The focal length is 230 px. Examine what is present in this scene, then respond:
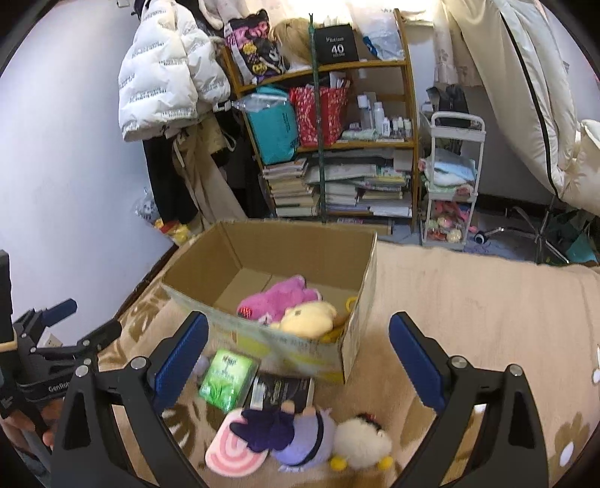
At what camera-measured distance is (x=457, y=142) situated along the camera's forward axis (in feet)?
2.360

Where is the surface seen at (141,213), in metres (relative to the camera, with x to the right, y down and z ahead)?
(-0.769, -0.178, 0.936)

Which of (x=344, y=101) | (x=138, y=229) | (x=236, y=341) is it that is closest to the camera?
(x=236, y=341)

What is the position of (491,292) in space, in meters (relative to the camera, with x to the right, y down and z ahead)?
(0.292, 0.065, 0.255)

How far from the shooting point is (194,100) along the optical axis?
620 mm

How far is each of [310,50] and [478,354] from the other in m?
0.976

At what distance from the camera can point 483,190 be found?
0.940 meters

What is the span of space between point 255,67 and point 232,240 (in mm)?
770

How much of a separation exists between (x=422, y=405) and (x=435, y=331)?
9.9 cm

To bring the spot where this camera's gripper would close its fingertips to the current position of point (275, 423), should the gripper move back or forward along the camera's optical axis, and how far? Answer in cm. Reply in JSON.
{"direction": "forward", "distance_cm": 2.0}

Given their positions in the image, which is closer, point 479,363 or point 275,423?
point 275,423

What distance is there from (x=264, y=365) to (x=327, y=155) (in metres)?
0.880

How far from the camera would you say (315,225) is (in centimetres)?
28.0

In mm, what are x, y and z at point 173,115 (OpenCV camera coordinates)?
(-409, -437, 580)

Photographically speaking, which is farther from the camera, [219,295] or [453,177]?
[453,177]

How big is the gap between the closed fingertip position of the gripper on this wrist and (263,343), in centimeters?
10.9

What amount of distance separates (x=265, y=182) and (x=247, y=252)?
0.752 meters

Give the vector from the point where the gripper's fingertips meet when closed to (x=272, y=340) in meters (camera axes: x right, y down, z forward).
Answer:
(-0.025, 0.045, 0.068)

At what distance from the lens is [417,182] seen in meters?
0.830

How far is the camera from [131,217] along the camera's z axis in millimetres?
968

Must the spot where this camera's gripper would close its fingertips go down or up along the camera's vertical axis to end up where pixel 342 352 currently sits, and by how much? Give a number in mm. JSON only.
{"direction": "down", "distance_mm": 44}

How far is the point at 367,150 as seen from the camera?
857 mm

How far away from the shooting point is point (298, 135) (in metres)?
0.864

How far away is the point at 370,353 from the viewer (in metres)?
0.252

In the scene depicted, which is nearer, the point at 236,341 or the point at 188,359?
the point at 188,359

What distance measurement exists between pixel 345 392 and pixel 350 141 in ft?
2.812

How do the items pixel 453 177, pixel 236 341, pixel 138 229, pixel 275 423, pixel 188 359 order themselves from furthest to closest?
1. pixel 138 229
2. pixel 453 177
3. pixel 236 341
4. pixel 275 423
5. pixel 188 359
